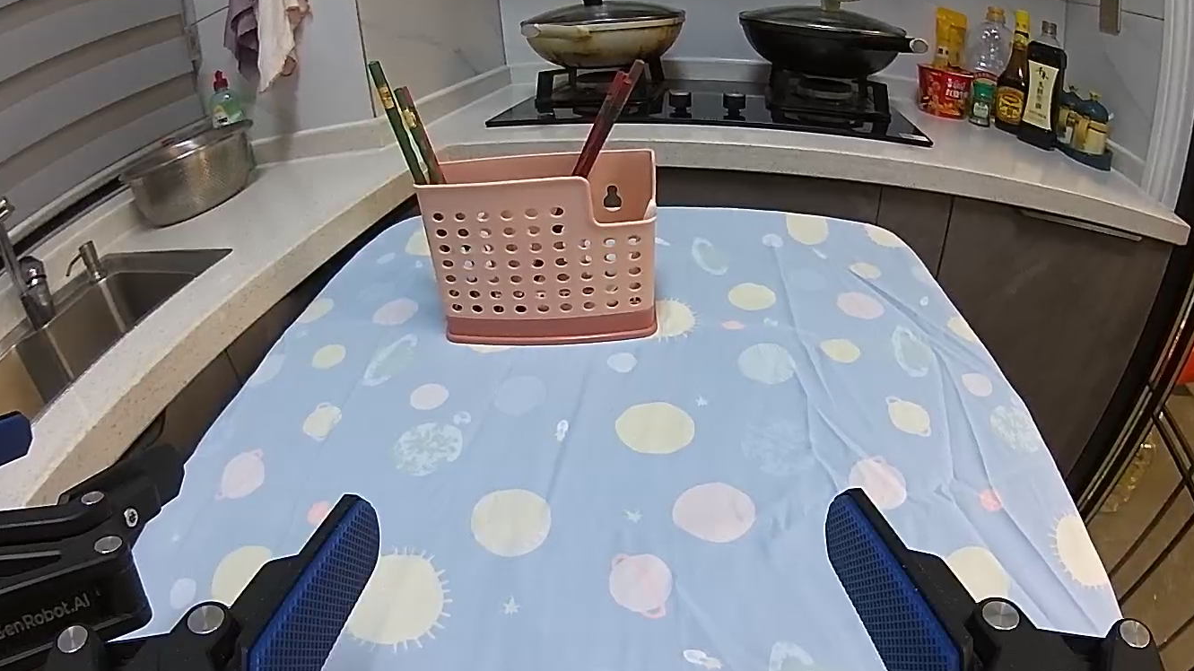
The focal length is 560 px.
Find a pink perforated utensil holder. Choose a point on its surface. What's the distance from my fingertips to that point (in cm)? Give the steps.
Where the fingertips would meet: at (608, 498), depth ≈ 12.9 cm
Pink perforated utensil holder: at (537, 250), depth ≈ 42.3 cm
Forward = object depth - fingertip depth = 42.3 - 12.9 = 29.4 cm
Right of the fingertips ≈ -5.2 cm
Down from the fingertips ≈ -10.9 cm
Straight-line distance = sqrt(forward^2 + right^2 + down^2) = sqrt(29.4^2 + (-5.2)^2 + (-10.9)^2) = 31.8 cm
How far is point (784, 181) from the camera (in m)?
0.751
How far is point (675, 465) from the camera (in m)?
0.350
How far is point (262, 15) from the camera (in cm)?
69.2
